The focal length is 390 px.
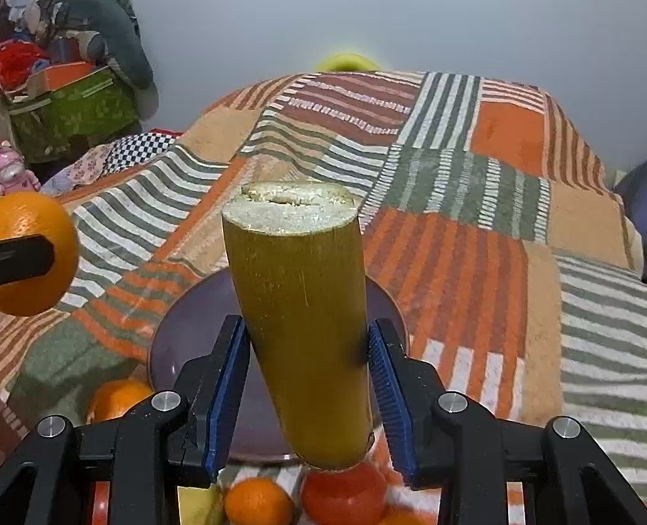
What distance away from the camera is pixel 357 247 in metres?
0.096

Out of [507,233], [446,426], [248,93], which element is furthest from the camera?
[248,93]

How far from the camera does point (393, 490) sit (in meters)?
0.197

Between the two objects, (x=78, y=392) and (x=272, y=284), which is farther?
(x=78, y=392)

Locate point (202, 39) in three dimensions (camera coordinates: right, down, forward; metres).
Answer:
(-0.465, -0.864, 1.280)

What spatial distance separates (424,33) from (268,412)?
4.121ft

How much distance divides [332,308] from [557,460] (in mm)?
64

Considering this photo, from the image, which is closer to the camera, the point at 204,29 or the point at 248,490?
the point at 248,490

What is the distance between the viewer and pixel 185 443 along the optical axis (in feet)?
0.225

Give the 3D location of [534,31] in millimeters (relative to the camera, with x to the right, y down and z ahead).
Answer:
(702, -735, 965)

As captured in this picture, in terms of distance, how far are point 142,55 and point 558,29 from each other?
155.3cm

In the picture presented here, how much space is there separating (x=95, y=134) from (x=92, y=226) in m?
1.205

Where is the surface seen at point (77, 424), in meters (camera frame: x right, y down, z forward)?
(-0.176, 0.122, 0.224)

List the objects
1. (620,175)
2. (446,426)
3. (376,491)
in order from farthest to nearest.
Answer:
(620,175)
(376,491)
(446,426)

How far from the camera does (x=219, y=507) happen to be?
17.8cm

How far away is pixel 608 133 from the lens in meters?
1.089

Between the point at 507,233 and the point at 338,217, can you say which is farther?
the point at 507,233

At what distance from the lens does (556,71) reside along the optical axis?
40.40 inches

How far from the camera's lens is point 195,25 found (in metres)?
1.245

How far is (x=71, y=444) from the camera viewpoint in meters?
0.061

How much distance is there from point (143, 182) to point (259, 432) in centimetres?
35.0

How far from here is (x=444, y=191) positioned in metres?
0.445

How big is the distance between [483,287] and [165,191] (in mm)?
383
